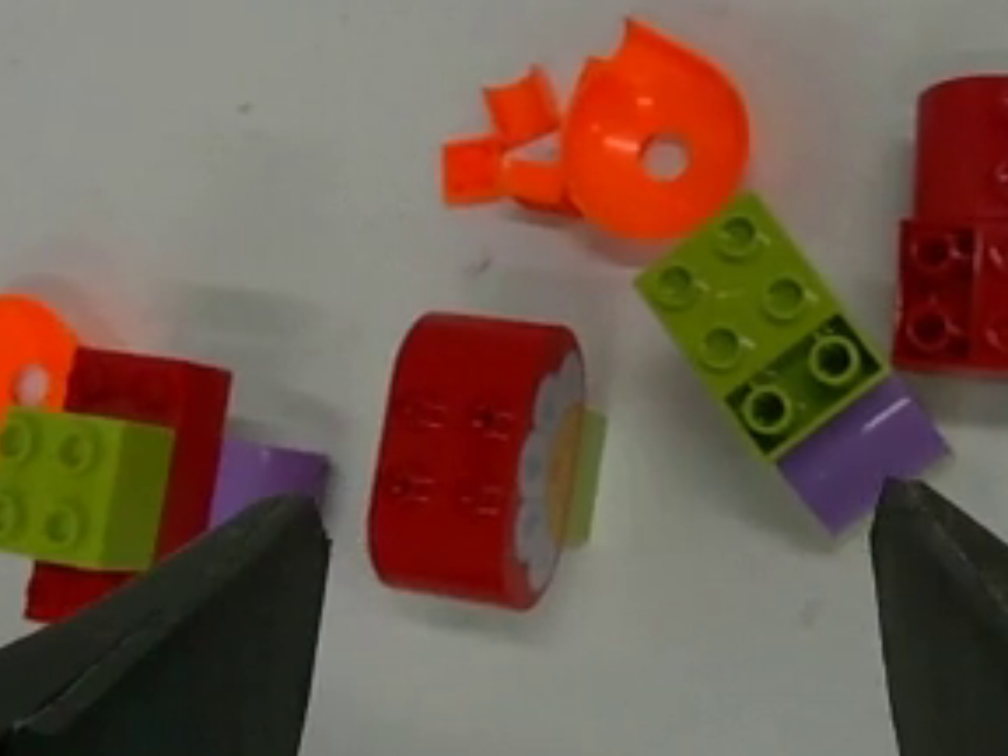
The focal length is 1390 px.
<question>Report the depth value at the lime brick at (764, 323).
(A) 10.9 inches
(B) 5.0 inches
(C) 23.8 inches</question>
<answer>(A) 10.9 inches</answer>
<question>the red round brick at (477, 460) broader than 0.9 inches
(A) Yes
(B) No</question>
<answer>(A) Yes</answer>
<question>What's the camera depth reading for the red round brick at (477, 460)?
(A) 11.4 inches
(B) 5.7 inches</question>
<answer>(A) 11.4 inches</answer>
